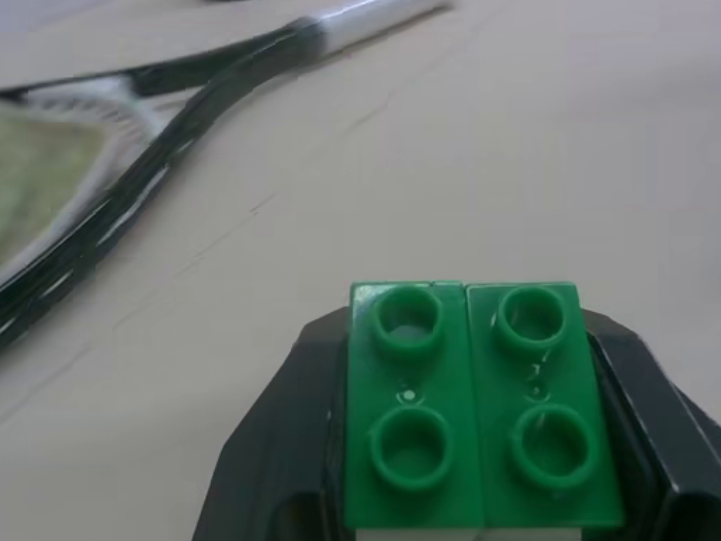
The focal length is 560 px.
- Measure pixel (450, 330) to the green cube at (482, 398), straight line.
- 1.0 cm
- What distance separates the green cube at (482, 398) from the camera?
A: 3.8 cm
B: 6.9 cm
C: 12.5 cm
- B
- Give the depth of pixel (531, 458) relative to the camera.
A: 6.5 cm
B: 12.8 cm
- A
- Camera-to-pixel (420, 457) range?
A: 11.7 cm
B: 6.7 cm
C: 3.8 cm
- B
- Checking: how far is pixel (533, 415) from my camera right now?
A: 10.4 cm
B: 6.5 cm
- B
